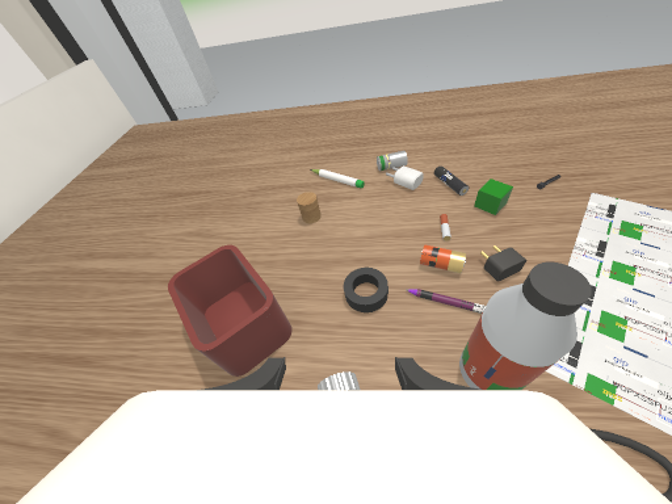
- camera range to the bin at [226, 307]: 36.7 cm.
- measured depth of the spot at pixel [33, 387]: 33.6 cm.
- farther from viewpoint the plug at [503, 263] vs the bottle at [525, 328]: The plug.
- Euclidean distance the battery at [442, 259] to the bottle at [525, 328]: 17.0 cm.
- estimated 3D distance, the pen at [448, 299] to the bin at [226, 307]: 27.4 cm.
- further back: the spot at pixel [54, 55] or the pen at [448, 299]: The spot at pixel [54, 55].
